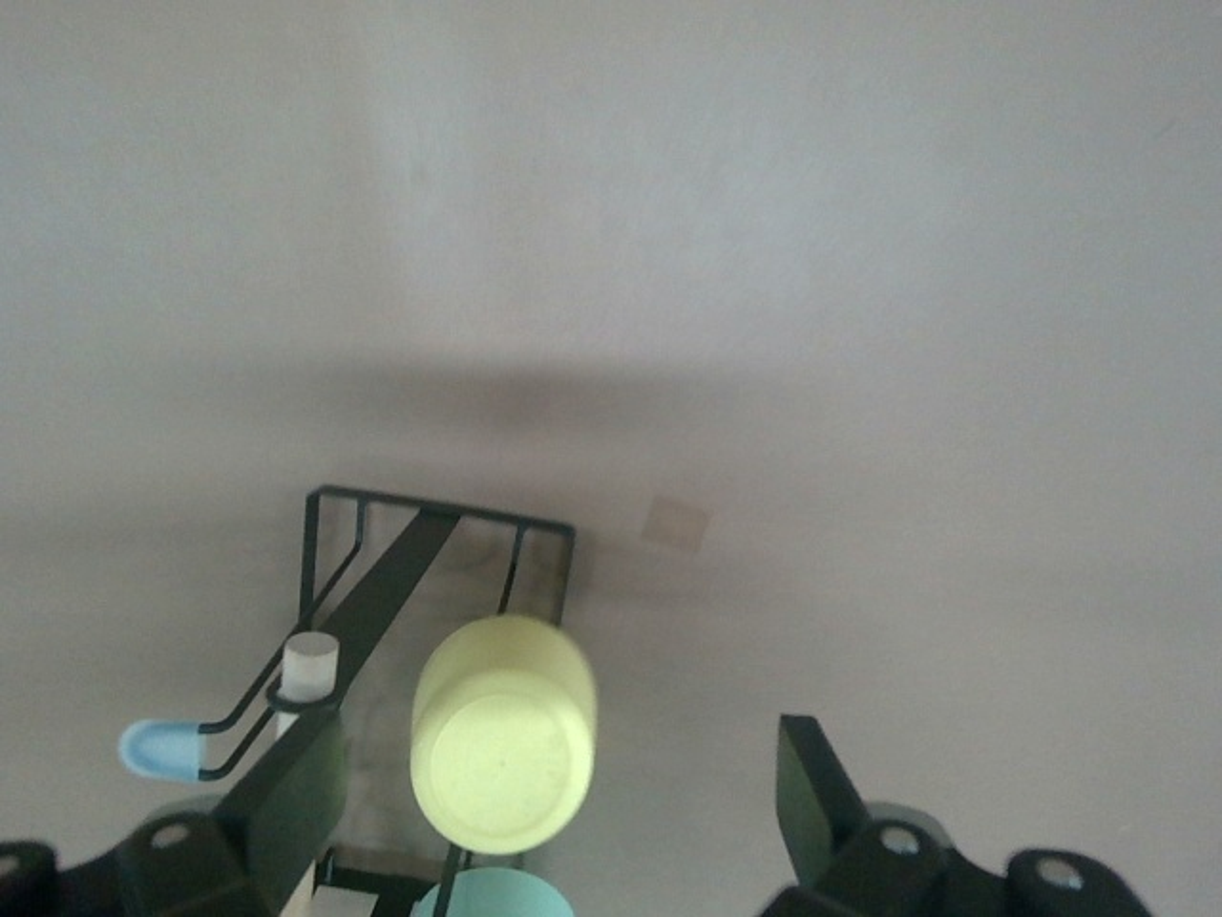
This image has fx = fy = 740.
Any idea how wide the yellow cup is (inches)? Leave out the unit.
2.3
I'd like the distance from the camera to the yellow cup. Report lengths in inches. Leave out the unit.
8.9
